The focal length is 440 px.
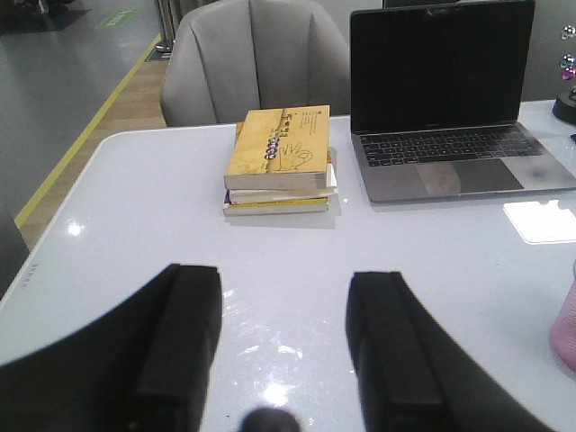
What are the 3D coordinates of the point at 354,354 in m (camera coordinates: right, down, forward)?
(0.015, 0.037, 0.103)

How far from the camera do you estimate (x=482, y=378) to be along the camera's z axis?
0.07m

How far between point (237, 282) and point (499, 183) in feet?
1.34

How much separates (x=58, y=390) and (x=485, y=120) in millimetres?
844

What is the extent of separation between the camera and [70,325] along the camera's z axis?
0.50 metres

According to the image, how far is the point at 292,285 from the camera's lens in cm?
52.7

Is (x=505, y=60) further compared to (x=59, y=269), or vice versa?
(x=505, y=60)

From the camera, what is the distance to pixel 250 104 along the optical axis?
3.747 ft

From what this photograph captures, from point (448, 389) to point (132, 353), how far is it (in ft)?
0.17

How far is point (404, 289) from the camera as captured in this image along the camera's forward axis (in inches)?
4.06

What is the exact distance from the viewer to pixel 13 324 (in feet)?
1.67

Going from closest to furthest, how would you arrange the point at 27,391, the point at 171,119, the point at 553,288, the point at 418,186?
the point at 27,391 → the point at 553,288 → the point at 418,186 → the point at 171,119

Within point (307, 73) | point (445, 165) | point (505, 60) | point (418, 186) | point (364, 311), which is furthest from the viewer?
point (307, 73)

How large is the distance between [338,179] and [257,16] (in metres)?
0.57

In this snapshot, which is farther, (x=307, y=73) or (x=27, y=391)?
(x=307, y=73)

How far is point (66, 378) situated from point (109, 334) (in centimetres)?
1.3

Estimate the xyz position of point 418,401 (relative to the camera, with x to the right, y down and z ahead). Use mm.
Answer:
(21, 33, 70)

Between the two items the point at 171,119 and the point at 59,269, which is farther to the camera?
the point at 171,119

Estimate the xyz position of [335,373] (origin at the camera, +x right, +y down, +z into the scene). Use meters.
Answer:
(0.045, 0.173, 0.432)

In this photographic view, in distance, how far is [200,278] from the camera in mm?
107

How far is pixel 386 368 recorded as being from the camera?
0.08 metres

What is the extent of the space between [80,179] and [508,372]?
0.68m

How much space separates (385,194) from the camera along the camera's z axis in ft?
2.12
